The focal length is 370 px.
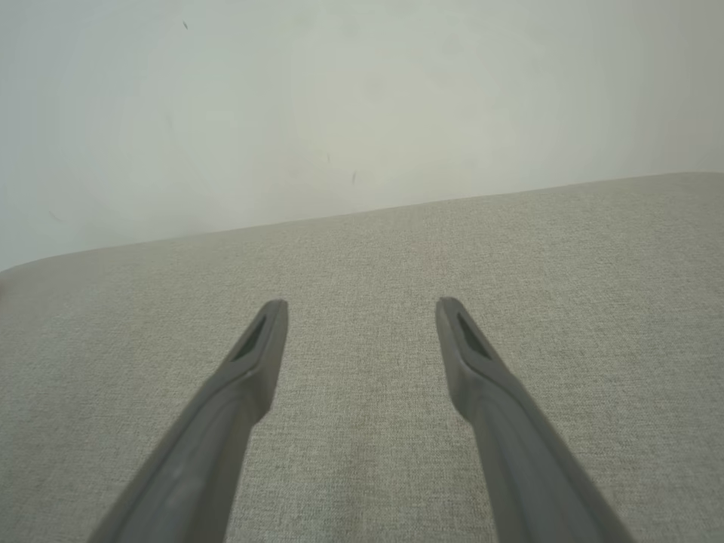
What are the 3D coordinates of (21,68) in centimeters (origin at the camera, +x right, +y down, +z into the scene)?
(-54.1, -32.3, 60.1)

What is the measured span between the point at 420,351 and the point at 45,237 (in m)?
0.870

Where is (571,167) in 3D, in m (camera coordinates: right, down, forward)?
(0.316, -0.157, 0.554)

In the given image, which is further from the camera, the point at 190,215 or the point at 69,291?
the point at 190,215

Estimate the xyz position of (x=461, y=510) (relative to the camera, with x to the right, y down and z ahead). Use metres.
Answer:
(0.043, 0.102, 0.147)

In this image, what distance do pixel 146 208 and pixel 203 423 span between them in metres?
0.735

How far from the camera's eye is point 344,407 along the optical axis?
0.653 ft

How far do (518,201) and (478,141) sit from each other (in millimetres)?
203

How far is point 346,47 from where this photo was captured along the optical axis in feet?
1.727

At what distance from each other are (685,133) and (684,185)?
0.728 ft

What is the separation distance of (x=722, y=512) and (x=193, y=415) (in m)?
0.195

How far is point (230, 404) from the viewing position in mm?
75

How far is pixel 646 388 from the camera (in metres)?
0.173

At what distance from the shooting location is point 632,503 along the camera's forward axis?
0.444 feet

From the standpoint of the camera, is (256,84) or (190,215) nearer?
(256,84)

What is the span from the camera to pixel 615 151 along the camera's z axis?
534 mm

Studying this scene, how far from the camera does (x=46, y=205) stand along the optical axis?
2.365 ft

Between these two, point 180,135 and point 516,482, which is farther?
point 180,135

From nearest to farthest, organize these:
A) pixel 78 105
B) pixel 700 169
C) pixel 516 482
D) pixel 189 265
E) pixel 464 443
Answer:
pixel 516 482 → pixel 464 443 → pixel 189 265 → pixel 700 169 → pixel 78 105

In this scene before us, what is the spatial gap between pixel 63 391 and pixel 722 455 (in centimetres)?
38.5

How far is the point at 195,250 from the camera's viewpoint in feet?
1.427

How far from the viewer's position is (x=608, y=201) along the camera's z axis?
35.5 centimetres

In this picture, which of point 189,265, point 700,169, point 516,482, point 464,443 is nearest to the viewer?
point 516,482
